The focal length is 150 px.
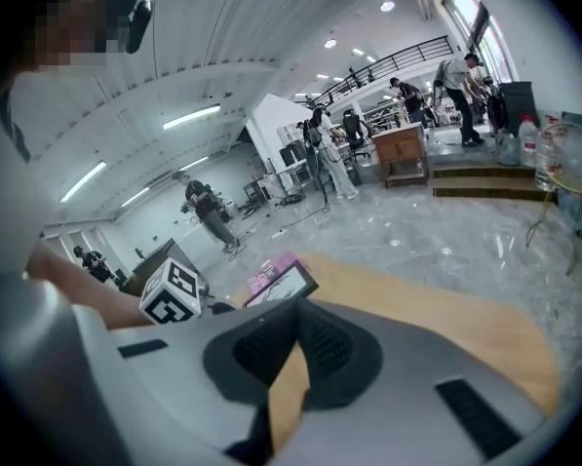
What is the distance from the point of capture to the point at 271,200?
4247 millimetres

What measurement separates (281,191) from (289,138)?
6.973ft

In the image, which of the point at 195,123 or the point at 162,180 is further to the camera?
the point at 162,180

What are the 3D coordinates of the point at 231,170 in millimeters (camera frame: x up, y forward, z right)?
(2218, 4775, -2132)

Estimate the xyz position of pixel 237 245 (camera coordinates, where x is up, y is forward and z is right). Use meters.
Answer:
(-0.228, 2.613, -0.981)

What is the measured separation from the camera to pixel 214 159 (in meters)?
4.504

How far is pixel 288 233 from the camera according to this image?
2097mm

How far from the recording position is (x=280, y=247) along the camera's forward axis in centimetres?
185.7

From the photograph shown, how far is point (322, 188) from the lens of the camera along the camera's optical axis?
2.804 metres

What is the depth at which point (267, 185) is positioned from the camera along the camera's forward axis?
4.017m

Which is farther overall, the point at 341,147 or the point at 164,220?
the point at 164,220

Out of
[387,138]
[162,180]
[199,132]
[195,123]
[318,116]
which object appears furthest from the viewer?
[162,180]

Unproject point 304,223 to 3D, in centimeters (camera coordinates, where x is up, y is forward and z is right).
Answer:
(13.5, 212.9, 20.0)

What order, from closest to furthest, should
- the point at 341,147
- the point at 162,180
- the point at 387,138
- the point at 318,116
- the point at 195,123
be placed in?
the point at 387,138
the point at 318,116
the point at 341,147
the point at 195,123
the point at 162,180

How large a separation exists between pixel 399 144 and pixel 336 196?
1.317m

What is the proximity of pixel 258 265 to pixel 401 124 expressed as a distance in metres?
2.642

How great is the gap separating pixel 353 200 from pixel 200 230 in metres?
3.369

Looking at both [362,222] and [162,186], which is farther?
[162,186]

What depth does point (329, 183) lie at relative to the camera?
2.887 metres

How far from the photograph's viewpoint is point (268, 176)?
3950 millimetres

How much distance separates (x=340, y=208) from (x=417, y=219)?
1.071 meters

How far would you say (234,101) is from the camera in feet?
8.831

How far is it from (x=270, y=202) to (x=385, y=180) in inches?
124.69
